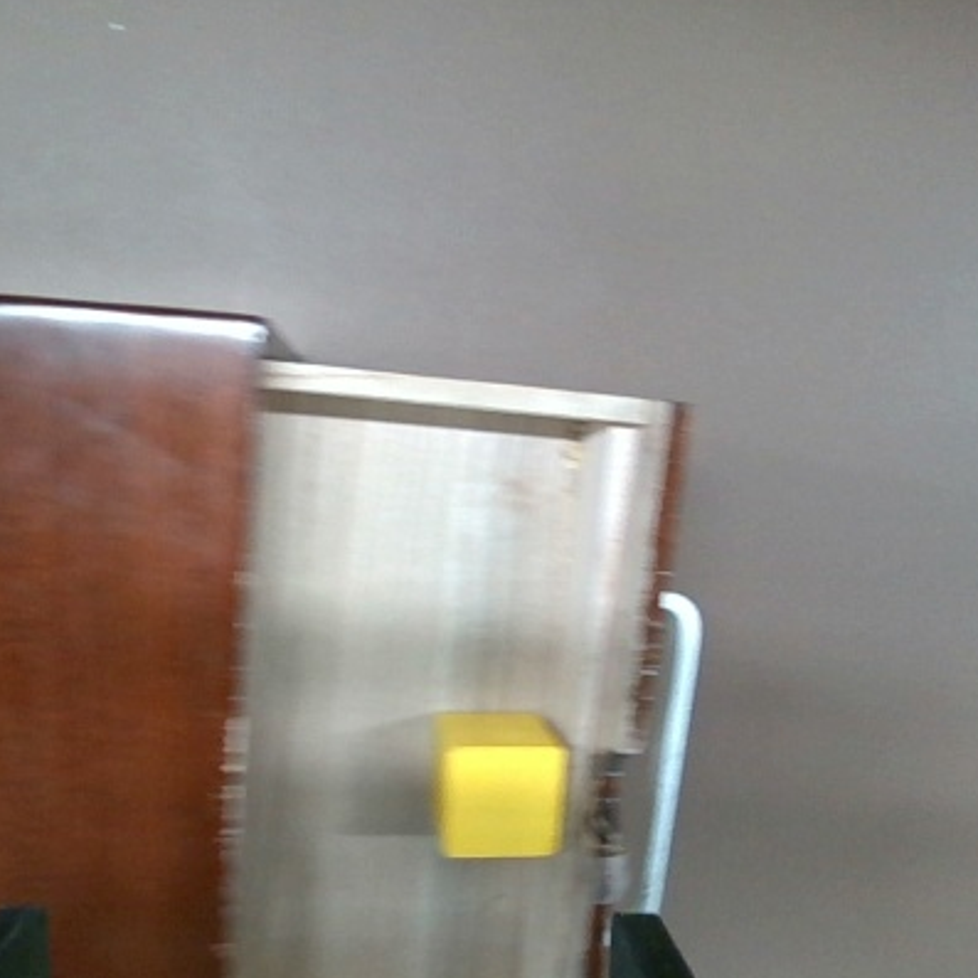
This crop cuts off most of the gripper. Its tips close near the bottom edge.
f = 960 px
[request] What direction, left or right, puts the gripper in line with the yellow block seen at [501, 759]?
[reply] Right.
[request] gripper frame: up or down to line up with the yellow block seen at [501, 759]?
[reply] Down.
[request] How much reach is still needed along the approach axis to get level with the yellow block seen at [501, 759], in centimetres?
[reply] 23.2 cm.
